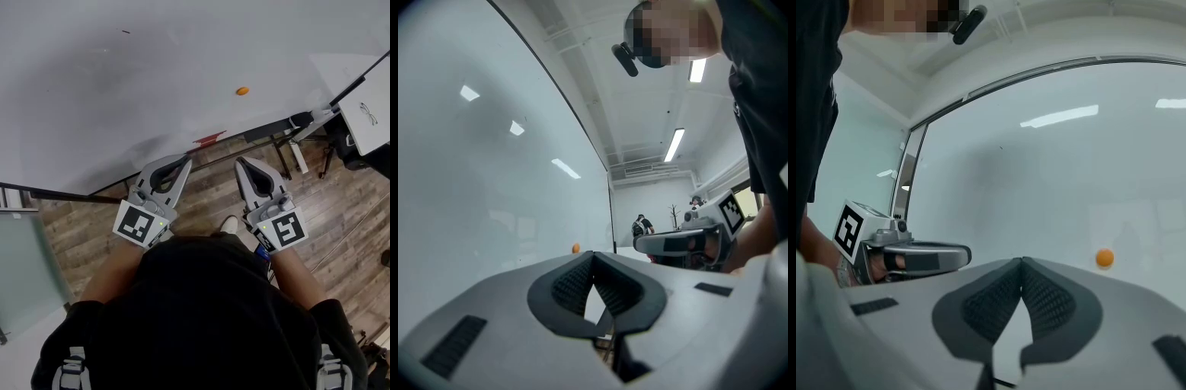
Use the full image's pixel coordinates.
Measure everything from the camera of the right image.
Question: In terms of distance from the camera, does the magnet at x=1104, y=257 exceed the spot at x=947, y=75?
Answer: no

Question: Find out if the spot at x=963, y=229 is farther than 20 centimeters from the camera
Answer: yes

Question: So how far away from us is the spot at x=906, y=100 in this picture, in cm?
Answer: Maybe 170.1 centimeters.

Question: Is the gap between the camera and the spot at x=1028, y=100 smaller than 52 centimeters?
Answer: yes

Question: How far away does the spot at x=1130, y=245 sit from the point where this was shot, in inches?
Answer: Somewhere near 6.1 inches.

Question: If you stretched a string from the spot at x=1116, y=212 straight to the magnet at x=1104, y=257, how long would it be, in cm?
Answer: ~8.0 centimeters

